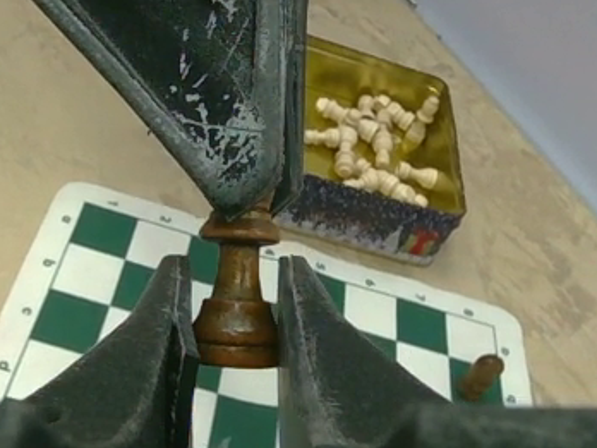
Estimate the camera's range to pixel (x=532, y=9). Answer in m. That's 0.725 m.
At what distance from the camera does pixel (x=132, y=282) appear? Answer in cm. 46.0 cm from the camera.
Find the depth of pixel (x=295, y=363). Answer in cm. Somewhere near 9.5 cm.
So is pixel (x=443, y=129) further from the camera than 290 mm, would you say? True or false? true
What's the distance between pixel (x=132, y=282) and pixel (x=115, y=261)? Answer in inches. About 0.7 in apart.
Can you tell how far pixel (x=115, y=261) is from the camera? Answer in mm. Around 465 mm.
